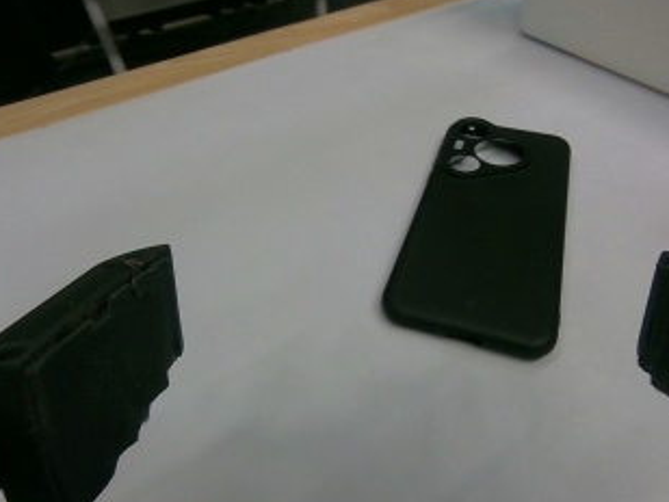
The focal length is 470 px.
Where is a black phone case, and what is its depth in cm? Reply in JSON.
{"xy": [473, 291], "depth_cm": 21.3}
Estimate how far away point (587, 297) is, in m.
0.221
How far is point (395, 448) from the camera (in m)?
0.176
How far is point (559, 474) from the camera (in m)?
0.168
